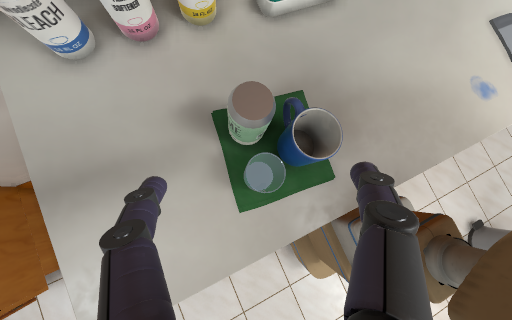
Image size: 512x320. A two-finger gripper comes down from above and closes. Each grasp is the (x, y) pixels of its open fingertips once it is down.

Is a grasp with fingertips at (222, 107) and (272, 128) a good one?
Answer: Yes

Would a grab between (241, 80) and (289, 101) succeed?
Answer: No

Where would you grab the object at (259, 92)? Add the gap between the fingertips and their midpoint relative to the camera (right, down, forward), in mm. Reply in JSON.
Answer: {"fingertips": [[220, 105], [279, 120]], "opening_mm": 87, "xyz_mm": [-8, -67, 268]}

